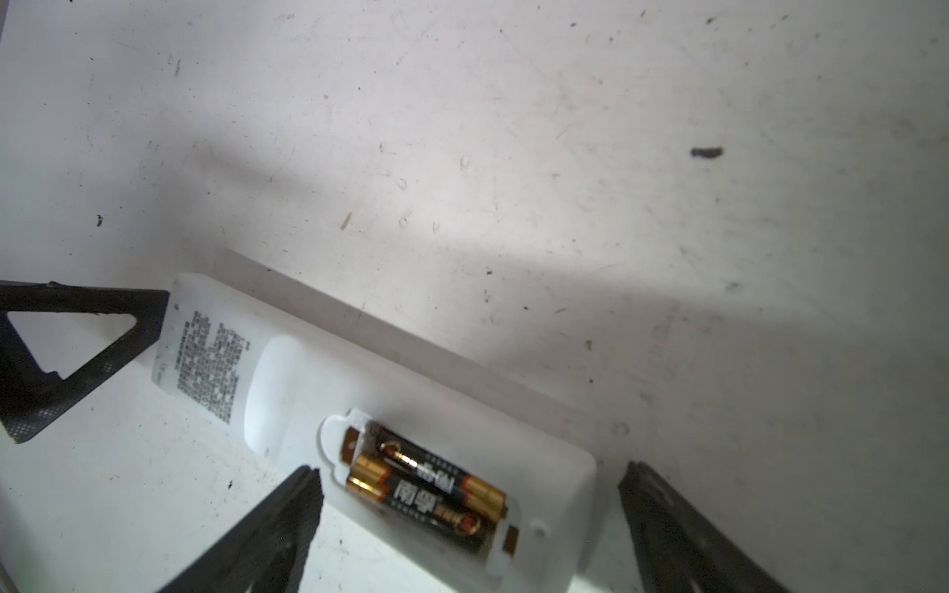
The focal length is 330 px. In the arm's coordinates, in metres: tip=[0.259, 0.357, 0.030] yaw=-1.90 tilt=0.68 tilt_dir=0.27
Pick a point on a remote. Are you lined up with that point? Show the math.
Remote: at (308, 379)
Where the gripper would land if lowered straight down: (469, 481)
Offset right in the picture ≈ -0.062 m
Offset up in the picture ≈ 0.022 m
Picture right, in the arm's axes = (cos(yaw), sin(yaw)) = (cos(-1.90), sin(-1.90)) = (-0.323, -0.946)
Picture up, in the arm's axes = (-sin(yaw), cos(yaw)) = (0.946, -0.323)
Move = offset right × picture right + offset up × picture up = -0.062 × (-0.323, -0.946) + 0.022 × (0.946, -0.323) = (0.041, 0.052) m
New position = tip + move = (0.259, 0.357) + (0.041, 0.052) = (0.300, 0.409) m
Length of the move = √(0.041² + 0.052²) = 0.066 m
Lined up (within 0.02 m)? 0.066 ≥ 0.02, so no
